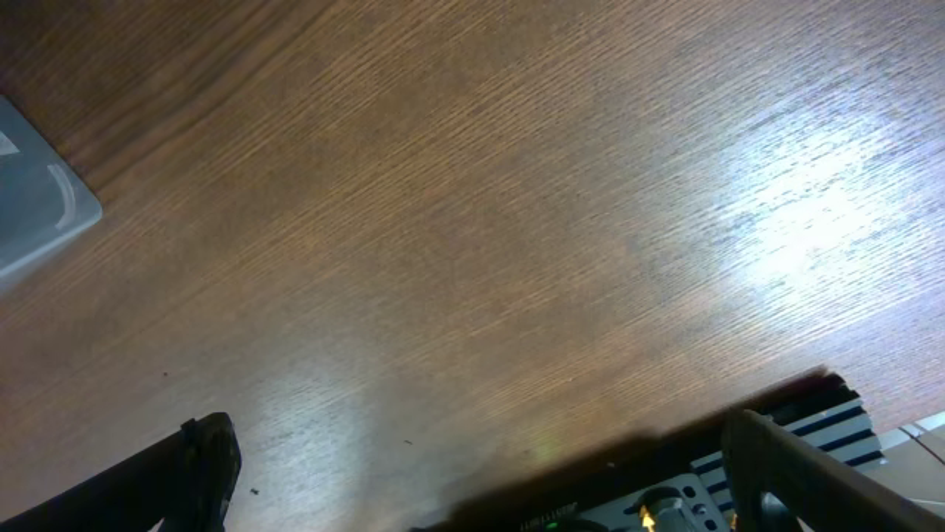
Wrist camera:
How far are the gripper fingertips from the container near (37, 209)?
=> It's 0.241 m.
